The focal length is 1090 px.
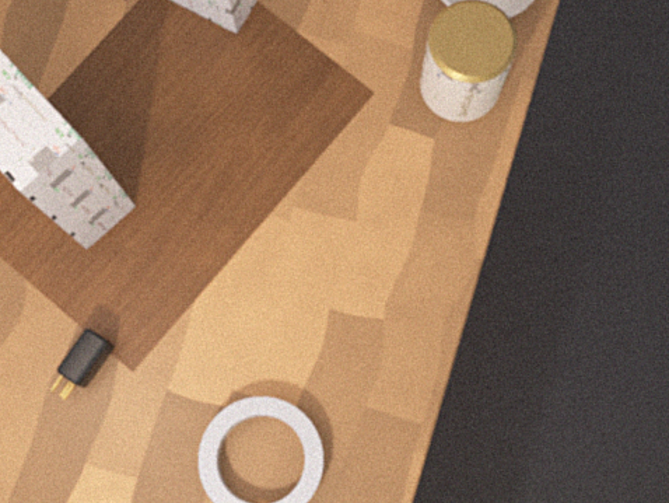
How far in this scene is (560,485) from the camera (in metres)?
1.593

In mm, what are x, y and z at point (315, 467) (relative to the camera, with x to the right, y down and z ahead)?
(-16, 183, 923)

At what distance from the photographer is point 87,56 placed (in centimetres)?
102.4

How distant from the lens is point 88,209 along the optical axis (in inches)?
35.93

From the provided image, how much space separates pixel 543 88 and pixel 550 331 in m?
0.382

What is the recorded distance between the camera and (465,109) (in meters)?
0.971

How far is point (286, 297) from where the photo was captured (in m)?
0.977

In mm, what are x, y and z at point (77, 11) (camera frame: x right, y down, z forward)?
(-245, -228, 1034)

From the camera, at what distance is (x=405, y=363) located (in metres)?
0.964

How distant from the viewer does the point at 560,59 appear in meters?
1.724

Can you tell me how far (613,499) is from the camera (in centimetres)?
158.8

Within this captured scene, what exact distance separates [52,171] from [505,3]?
466 millimetres

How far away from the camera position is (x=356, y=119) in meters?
1.009

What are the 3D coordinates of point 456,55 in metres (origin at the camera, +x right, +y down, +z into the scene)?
(0.101, -0.162, 0.904)

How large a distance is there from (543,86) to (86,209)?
995 millimetres
